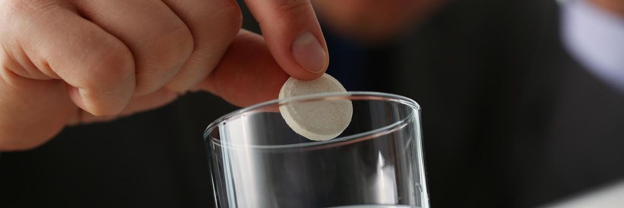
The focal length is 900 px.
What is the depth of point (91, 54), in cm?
29.1
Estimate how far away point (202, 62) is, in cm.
33.9
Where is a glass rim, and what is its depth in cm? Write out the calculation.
Pixel: (323, 97)
Endpoints: (207, 126), (418, 108)
Size in pixels = √((418 - 207)² + (126 - 108)²) = 212 px
True size ≈ 6.8 cm
Distance from the camera = focal length × true size / size in pixels = 900 × 6.8 / 212 = 28.9 cm
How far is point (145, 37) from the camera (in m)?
0.305
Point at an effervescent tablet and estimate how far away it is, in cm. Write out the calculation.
Pixel: (316, 110)
Endpoints: (279, 90), (348, 125)
Size in pixels = √((348 - 279)² + (125 - 90)²) = 77 px
True size ≈ 2.5 cm
Distance from the camera = focal length × true size / size in pixels = 900 × 2.5 / 77 = 29.2 cm
